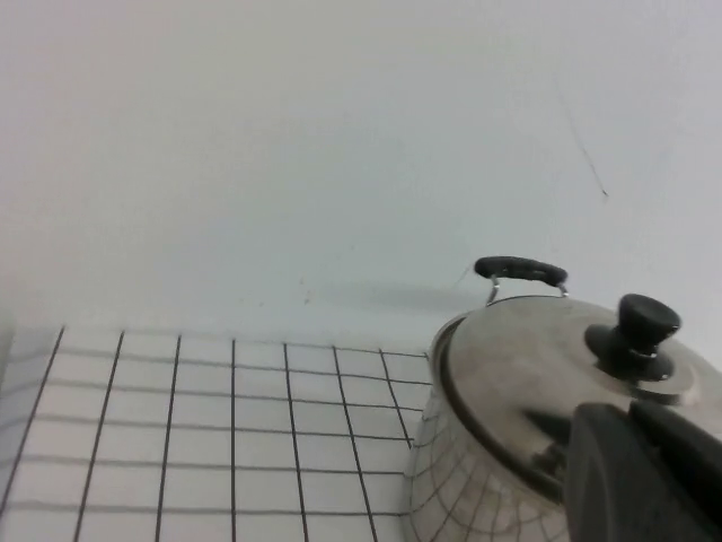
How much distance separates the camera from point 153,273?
596mm

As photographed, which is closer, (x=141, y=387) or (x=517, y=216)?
(x=141, y=387)

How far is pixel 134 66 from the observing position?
0.508 metres

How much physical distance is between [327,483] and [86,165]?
0.309 meters

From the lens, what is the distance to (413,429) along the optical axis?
586 mm

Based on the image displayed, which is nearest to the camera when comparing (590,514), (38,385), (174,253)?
(590,514)

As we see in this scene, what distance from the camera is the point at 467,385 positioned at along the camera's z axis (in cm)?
41.0

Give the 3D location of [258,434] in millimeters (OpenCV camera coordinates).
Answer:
(-76, 120, 531)

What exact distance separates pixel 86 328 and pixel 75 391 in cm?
8.5

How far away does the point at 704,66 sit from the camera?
57.9 cm

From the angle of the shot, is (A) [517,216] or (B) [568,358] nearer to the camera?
(B) [568,358]

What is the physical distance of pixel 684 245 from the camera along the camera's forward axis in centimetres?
68.2

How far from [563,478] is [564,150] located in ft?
1.083

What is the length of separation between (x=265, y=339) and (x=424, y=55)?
11.49 inches

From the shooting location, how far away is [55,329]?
0.577 meters

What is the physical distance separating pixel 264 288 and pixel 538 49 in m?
0.309

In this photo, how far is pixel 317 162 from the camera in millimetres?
570

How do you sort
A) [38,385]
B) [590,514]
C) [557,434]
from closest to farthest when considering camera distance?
[590,514] → [557,434] → [38,385]

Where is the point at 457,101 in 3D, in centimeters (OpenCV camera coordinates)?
(8.3, -14.7, 56.1)

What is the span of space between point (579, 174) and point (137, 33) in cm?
38.9

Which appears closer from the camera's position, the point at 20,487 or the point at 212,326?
the point at 20,487

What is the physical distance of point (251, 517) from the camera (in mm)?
456

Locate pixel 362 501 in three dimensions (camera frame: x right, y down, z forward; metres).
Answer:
(0.004, 0.162, 0.498)
